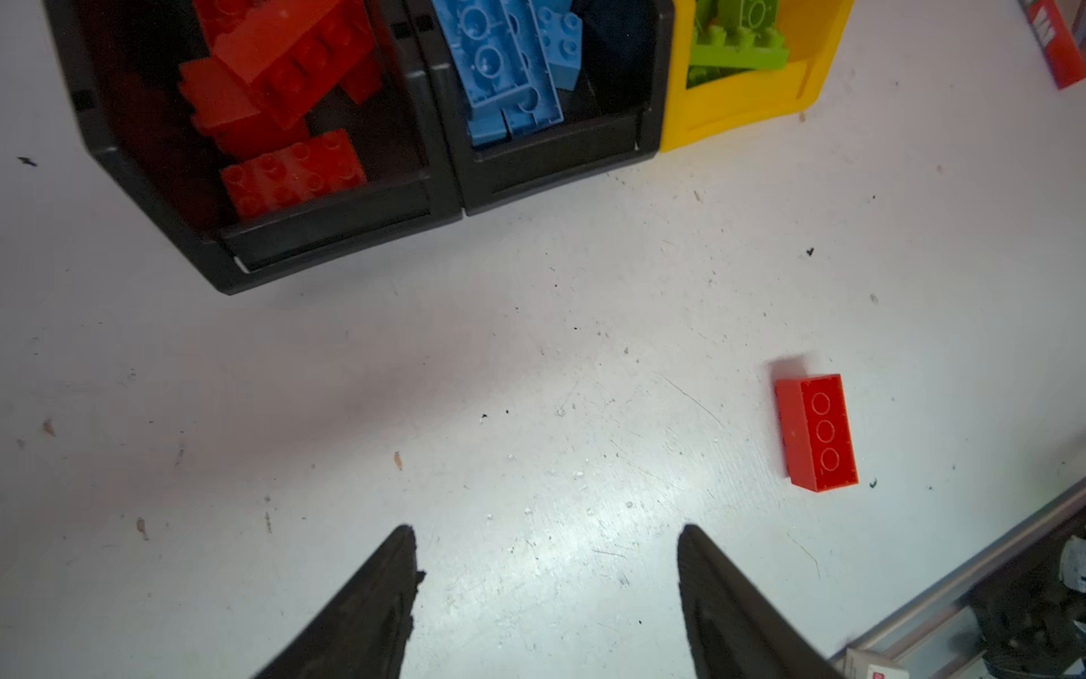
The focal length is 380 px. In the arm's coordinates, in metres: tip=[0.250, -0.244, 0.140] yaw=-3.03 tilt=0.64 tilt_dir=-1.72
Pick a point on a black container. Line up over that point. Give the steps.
Black container: at (122, 41)
Spot straight below the gripper: (500, 464)
Error right in the picture: about -0.162 m
Error up in the picture: about 0.173 m
Picture right, in the arm's axes = (cos(yaw), sin(yaw)) = (cos(-3.03), sin(-3.03)) = (-0.994, -0.111)
Picture up, in the arm's axes = (-sin(yaw), cos(yaw)) = (0.111, -0.994)
Move = error right * picture right + error up * picture up = -0.162 * (-0.994, -0.111) + 0.173 * (0.111, -0.994) = (0.180, -0.154) m
Target = tip + move = (0.250, -0.244) + (0.180, -0.154) = (0.430, -0.398) m
Distance to move = sqrt(0.180^2 + (-0.154)^2) = 0.237 m
Lined up already (within 0.02 m)? 0.237 >= 0.02, so no
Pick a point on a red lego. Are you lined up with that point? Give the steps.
Red lego: at (820, 456)
Spot straight below the gripper: (500, 464)
Error right in the picture: about 0.193 m
Error up in the picture: about 0.001 m
Picture right, in the arm's axes = (cos(yaw), sin(yaw)) = (cos(-3.03), sin(-3.03)) = (-0.994, -0.111)
Picture up, in the arm's axes = (-sin(yaw), cos(yaw)) = (0.111, -0.994)
Move = error right * picture right + error up * picture up = 0.193 * (-0.994, -0.111) + 0.001 * (0.111, -0.994) = (-0.192, -0.022) m
Target = tip + move = (0.250, -0.244) + (-0.192, -0.022) = (0.058, -0.266) m
Distance to move = sqrt((-0.192)^2 + (-0.022)^2) = 0.193 m
Lined up (within 0.02 m)? 0.193 >= 0.02, so no
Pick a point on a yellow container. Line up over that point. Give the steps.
Yellow container: at (729, 102)
Spot straight below the gripper: (500, 464)
Error right in the picture: about 0.131 m
Error up in the picture: about 0.198 m
Picture right, in the arm's axes = (cos(yaw), sin(yaw)) = (cos(-3.03), sin(-3.03)) = (-0.994, -0.111)
Picture up, in the arm's axes = (-sin(yaw), cos(yaw)) = (0.111, -0.994)
Move = error right * picture right + error up * picture up = 0.131 * (-0.994, -0.111) + 0.198 * (0.111, -0.994) = (-0.108, -0.211) m
Target = tip + move = (0.250, -0.244) + (-0.108, -0.211) = (0.142, -0.455) m
Distance to move = sqrt((-0.108)^2 + (-0.211)^2) = 0.237 m
Lined up already (within 0.02 m)? 0.237 >= 0.02, so no
